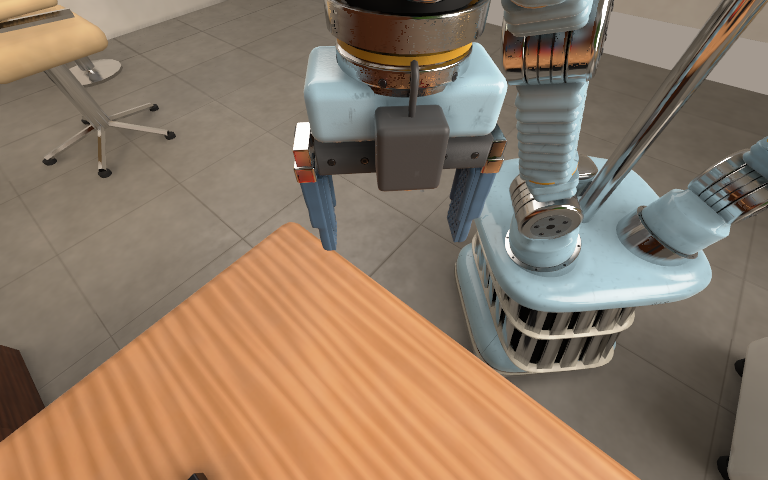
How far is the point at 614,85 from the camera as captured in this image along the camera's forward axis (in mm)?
2164

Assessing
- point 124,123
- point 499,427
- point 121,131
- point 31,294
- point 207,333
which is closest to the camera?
point 499,427

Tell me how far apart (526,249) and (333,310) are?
0.439 meters

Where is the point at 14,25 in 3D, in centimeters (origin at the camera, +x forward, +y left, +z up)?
(124.5, 150.3, 87.3)

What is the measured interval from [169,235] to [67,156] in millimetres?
1070

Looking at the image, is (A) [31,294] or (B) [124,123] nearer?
(A) [31,294]

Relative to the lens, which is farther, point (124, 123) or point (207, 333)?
point (124, 123)

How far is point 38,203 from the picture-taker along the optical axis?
161.8cm

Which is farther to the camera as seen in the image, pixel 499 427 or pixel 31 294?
pixel 31 294

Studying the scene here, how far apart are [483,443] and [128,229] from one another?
5.932 feet

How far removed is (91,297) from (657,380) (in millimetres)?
2190

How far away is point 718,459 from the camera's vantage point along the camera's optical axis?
914 mm

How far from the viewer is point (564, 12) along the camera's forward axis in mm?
250

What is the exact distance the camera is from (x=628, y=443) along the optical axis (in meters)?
0.945

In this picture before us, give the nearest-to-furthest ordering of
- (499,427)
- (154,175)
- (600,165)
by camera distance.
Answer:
(499,427)
(600,165)
(154,175)

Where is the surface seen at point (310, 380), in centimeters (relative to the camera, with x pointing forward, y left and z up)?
(38.4, 9.2, -17.6)

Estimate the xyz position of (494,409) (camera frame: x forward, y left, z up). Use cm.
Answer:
(36.0, -13.0, -20.0)

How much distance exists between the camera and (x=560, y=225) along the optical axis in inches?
22.55

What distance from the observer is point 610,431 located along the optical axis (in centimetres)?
96.4

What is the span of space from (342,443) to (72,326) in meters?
1.475

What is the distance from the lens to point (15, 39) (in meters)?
1.344

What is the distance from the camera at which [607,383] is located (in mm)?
1045

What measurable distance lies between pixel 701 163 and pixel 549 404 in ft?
5.461
